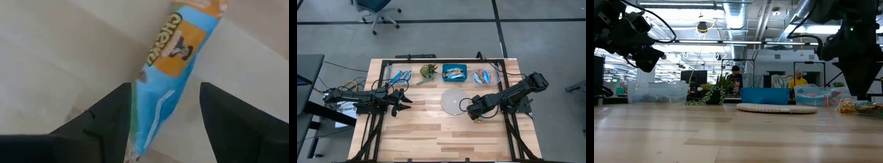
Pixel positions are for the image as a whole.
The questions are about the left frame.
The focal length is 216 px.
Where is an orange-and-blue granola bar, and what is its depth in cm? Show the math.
Pixel: (179, 59)
Opposite edges: (141, 70), (184, 88)
Apparent span = √((184 − 141)² + (88 − 70)²) = 47 px
Real span ≈ 2.8 cm
Depth = focal length × real span ÷ apparent span = 216 × 2.8 ÷ 47 = 12.9 cm
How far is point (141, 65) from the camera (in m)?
0.15
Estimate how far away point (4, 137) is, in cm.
3.6
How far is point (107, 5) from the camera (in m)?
0.14
